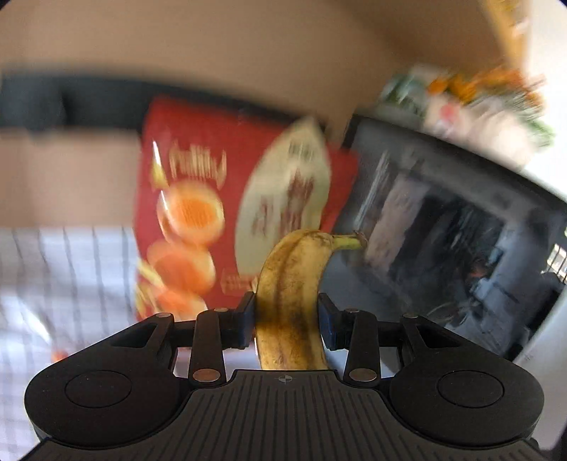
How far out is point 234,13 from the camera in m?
0.26

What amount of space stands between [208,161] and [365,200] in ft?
0.71

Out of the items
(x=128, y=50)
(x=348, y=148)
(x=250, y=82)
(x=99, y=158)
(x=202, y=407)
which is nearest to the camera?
(x=202, y=407)

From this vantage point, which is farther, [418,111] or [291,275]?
[418,111]

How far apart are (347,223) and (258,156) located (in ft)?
0.55

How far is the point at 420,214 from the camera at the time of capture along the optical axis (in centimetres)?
30.3

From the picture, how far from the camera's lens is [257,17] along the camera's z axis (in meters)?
0.27

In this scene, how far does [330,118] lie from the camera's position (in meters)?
0.42

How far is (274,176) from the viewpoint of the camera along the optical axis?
11.96 inches

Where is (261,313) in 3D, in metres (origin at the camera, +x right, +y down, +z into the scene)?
(-0.011, 0.040, 0.127)

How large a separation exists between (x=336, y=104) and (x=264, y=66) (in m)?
0.15

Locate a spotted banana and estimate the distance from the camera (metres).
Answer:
(290, 301), 0.127 metres

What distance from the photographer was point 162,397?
0.162 feet

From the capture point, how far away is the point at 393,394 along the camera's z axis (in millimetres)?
52

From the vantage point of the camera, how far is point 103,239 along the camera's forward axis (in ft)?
1.05

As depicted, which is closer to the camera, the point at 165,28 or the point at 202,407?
the point at 202,407

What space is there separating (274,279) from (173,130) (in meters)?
0.21

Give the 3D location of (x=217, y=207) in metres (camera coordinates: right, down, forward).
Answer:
(-0.076, -0.029, 0.291)
